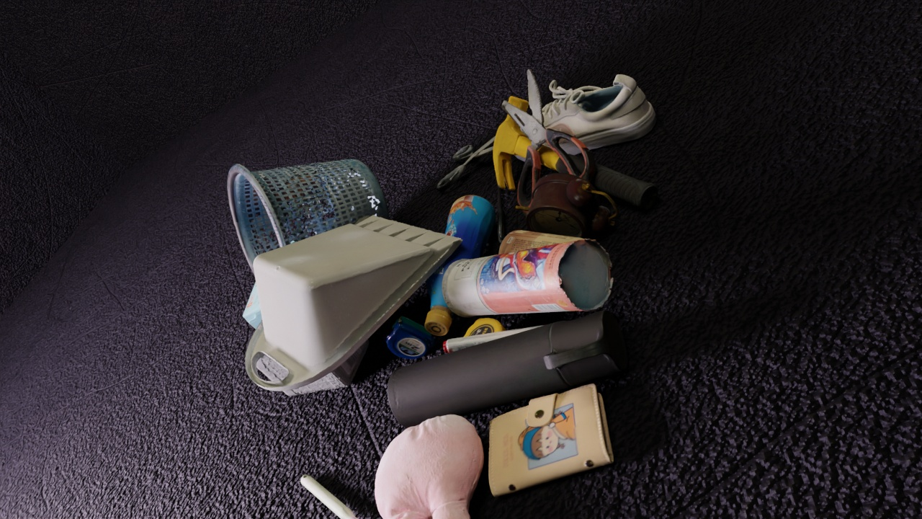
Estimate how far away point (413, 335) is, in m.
0.796
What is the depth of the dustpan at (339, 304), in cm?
85.4
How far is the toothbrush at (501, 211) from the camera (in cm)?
94.8
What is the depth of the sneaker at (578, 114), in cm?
94.6
